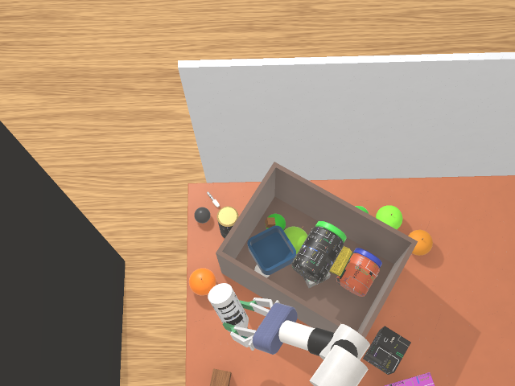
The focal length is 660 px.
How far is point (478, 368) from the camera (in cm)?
162.5
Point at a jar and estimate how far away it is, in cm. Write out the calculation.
Location: (319, 252)
Edge pixels: (304, 276), (334, 226)
Size in the image = √((334 - 304)² + (276 - 226)²) = 58 px
Actual size ≈ 13.4 cm
Depth = focal length · actual size / size in the image = 660 · 13.4 / 58 = 152.5 cm
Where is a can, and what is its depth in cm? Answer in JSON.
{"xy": [226, 219], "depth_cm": 161.7}
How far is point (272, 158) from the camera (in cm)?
231.9
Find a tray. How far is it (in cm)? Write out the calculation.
Location: (271, 250)
Edge pixels: (254, 260), (289, 240)
Size in the image = √((289 - 254)² + (260 - 240)²) = 40 px
Actual size ≈ 10.1 cm
Depth = focal length · actual size / size in the image = 660 · 10.1 / 40 = 166.7 cm
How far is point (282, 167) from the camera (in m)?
1.57
